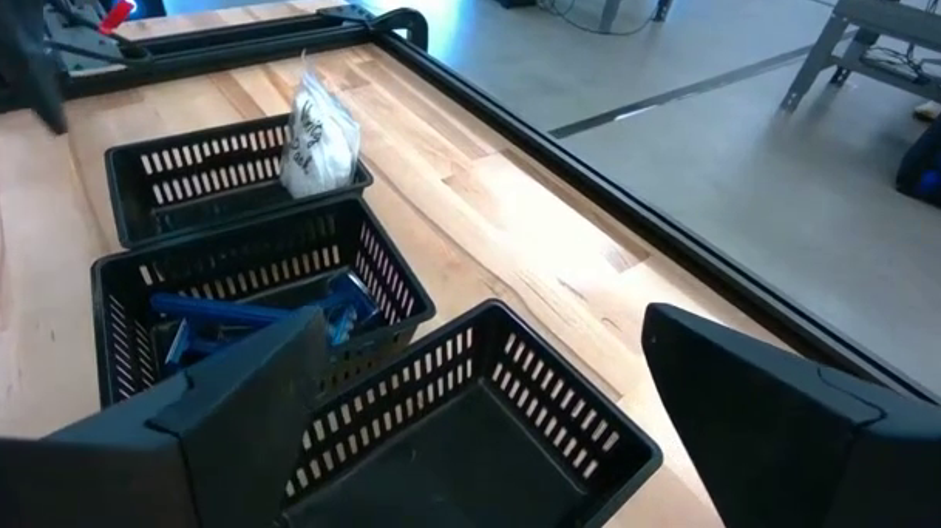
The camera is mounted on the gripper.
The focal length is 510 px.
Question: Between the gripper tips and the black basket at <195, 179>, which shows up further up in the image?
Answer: The black basket at <195, 179>.

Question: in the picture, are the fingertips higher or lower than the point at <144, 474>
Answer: Higher.

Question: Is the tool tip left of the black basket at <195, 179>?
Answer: Nope.

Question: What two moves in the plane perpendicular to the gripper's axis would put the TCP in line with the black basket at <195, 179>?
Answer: 20.4cm left, 3.1cm down.

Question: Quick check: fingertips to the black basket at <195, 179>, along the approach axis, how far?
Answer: ~27.8cm.

